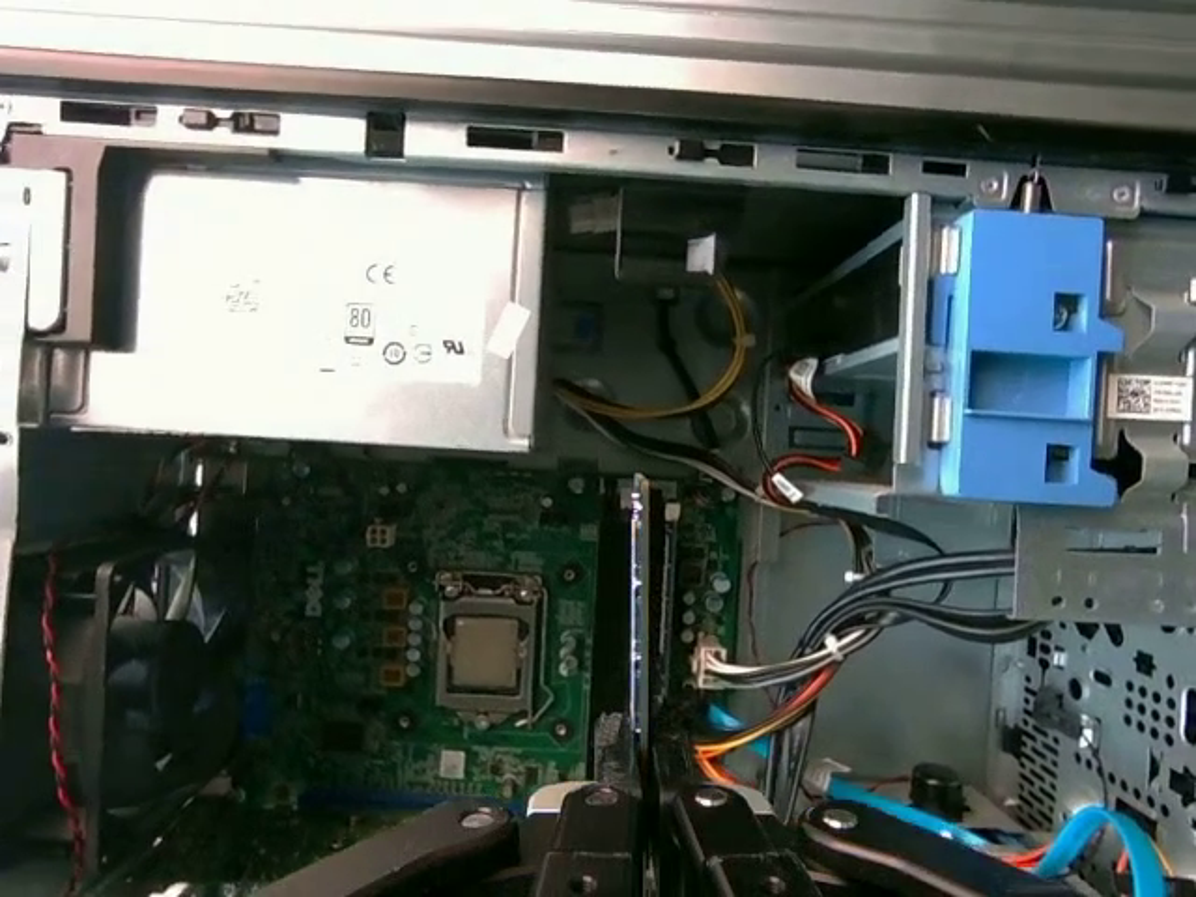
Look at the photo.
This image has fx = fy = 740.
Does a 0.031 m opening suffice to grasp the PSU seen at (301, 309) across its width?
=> no
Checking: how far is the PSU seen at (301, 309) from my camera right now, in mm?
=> 212
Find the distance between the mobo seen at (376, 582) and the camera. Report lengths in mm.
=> 353
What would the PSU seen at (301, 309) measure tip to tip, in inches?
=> 5
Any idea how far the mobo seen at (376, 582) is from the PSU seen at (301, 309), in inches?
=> 7
